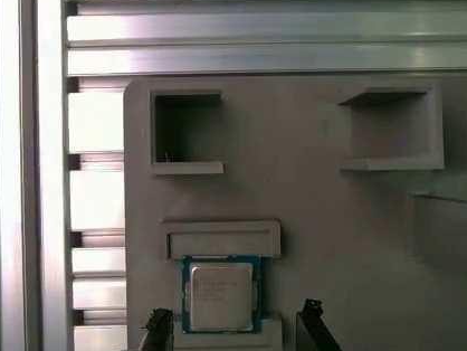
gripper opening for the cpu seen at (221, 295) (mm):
38
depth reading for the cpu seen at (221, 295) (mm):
208
